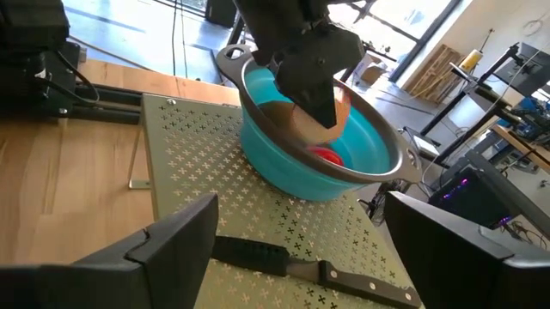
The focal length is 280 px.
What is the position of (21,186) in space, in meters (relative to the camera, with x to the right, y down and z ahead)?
(-0.302, 0.038, 0.320)

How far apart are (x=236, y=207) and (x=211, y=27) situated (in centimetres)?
350.5

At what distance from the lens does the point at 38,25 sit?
0.330 m

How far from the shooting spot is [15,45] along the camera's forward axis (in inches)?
13.00

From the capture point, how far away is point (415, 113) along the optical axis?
449.9cm

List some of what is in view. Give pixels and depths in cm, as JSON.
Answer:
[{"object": "black-handled knife", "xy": [284, 257], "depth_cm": 22.4}]

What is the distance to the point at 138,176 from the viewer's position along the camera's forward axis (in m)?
0.401

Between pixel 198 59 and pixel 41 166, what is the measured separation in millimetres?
2424

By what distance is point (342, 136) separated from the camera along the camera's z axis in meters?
0.368

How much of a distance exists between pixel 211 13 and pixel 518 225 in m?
3.820

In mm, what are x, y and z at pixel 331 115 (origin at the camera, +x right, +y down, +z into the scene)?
(46, -35, 251)

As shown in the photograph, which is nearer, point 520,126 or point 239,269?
point 239,269

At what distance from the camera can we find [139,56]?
2177 mm

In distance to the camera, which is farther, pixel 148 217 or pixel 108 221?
pixel 148 217

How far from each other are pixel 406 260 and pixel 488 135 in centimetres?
315.1

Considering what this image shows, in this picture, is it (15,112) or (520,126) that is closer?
(15,112)

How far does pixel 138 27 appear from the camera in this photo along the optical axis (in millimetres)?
2510

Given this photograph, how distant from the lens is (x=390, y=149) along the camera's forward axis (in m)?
0.313
